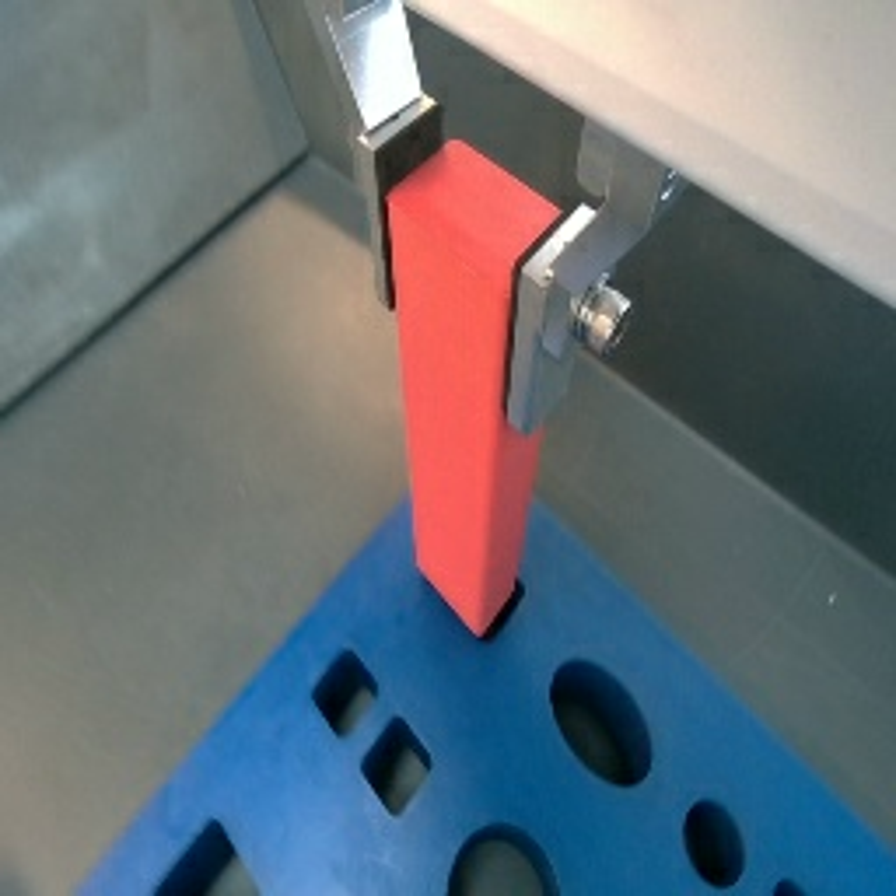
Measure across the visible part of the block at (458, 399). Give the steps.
True size ≈ 14.0 cm
Edges: (444, 597), (477, 154)
Size in the image = √((477 - 444)² + (597 - 154)²) = 444 px
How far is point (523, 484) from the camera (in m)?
0.175
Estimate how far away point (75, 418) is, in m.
0.368
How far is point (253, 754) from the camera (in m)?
0.225
